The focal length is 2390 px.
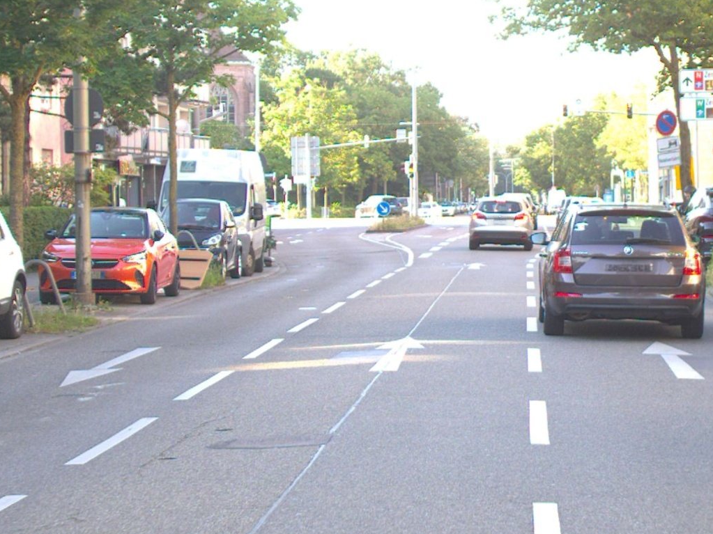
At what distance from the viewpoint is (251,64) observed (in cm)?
4217

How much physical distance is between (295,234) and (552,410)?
42.9 m

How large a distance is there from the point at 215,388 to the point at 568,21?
33.7 meters

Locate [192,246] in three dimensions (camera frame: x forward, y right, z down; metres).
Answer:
(37.88, -2.60, -0.33)

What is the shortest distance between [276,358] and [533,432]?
7.59m

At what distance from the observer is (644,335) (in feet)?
86.3

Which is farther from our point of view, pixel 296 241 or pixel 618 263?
pixel 296 241

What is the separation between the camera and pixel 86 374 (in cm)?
2219

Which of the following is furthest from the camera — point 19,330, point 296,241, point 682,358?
point 296,241

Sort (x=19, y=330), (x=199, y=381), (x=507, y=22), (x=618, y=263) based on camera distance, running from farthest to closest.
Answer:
(x=507, y=22) > (x=19, y=330) > (x=618, y=263) > (x=199, y=381)

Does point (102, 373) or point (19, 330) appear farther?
point (19, 330)

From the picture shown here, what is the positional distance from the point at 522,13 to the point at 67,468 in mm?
41020

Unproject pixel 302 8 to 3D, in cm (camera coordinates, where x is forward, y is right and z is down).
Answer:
(4055, -92, -438)

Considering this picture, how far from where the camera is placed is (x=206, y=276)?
4122 centimetres

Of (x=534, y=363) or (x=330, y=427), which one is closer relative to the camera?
(x=330, y=427)

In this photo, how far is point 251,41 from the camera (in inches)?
1649

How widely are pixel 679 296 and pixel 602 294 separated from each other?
31.2 inches

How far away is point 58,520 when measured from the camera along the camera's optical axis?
11633 mm

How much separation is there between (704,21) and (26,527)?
4557cm

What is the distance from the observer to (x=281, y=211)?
49616mm

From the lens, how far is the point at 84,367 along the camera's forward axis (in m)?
23.1

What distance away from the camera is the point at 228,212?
47091 millimetres

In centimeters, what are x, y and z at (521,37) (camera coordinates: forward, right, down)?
(5569, 386, -533)
